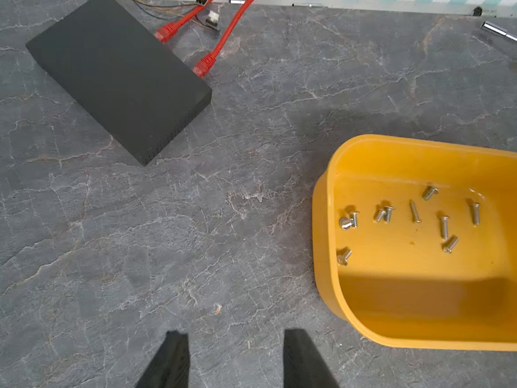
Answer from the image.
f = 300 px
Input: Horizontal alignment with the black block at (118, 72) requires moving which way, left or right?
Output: left
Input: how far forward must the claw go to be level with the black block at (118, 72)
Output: about 0.247 m
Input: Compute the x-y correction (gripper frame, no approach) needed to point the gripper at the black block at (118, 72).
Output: left: 0.111 m, up: 0.043 m
